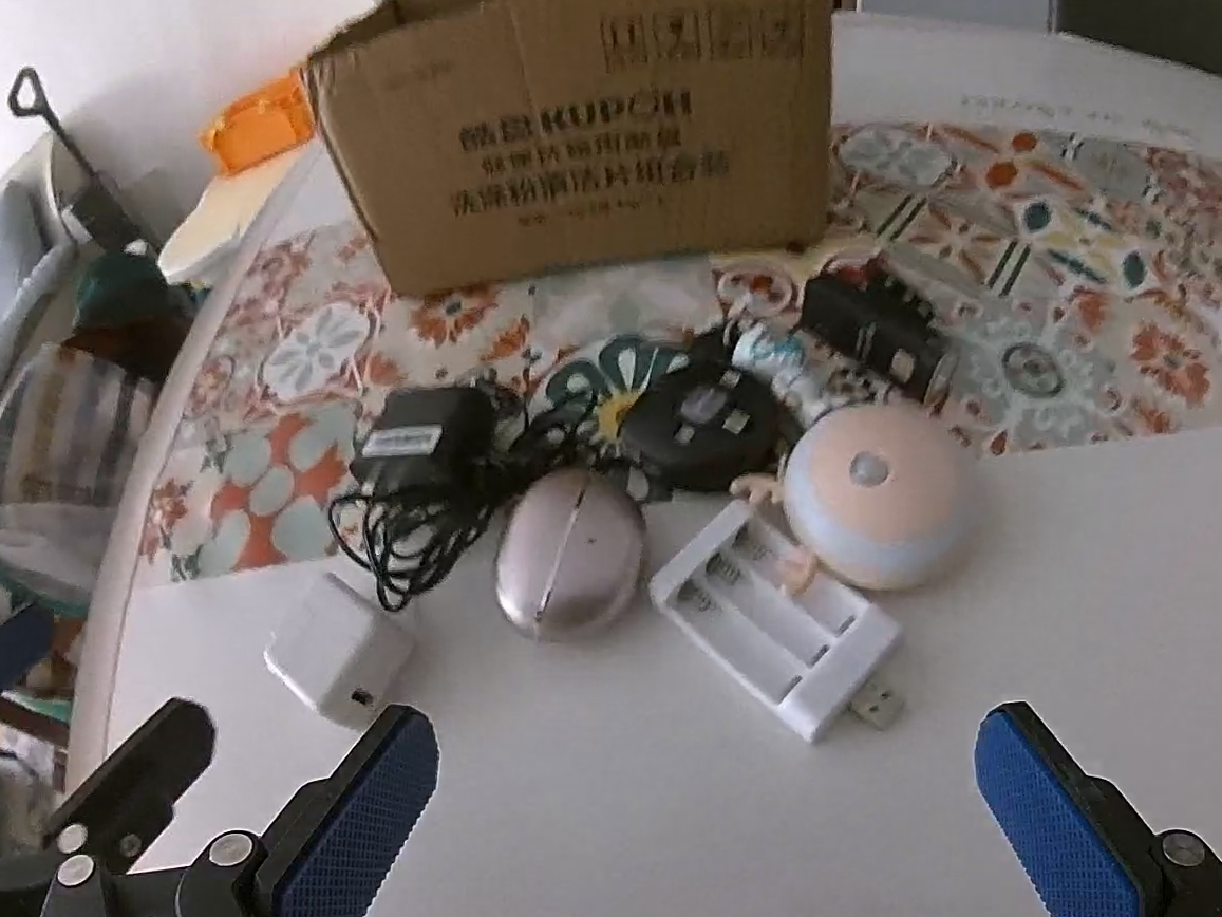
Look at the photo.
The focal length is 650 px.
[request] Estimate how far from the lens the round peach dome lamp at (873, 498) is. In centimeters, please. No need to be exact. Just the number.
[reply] 20
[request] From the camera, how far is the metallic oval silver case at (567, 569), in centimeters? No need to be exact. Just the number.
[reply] 20
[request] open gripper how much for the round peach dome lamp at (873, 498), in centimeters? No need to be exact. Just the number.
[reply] 7
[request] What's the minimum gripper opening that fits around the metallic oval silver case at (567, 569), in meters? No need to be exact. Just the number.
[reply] 0.05
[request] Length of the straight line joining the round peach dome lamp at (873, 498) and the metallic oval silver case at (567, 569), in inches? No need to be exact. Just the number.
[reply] 4
